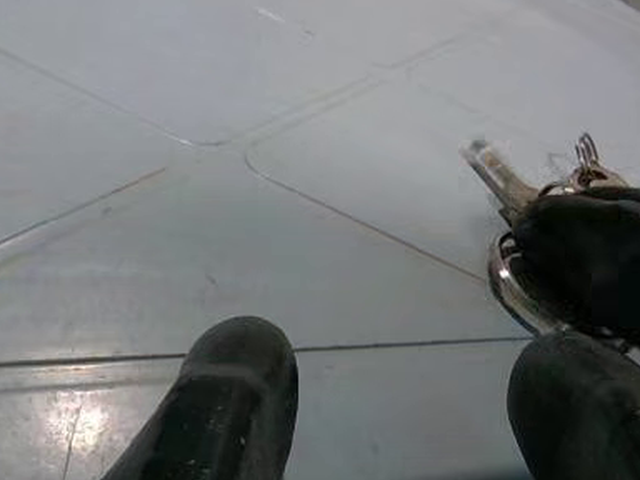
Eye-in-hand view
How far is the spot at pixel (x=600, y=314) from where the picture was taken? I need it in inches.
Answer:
~6.0 inches.
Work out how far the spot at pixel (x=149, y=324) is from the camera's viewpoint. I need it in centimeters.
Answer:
~11.7 centimeters.
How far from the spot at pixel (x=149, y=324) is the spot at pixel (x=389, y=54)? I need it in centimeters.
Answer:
~18.7 centimeters.
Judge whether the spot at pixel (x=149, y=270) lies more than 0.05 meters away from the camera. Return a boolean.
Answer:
True
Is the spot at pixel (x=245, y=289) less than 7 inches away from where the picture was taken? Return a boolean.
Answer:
True
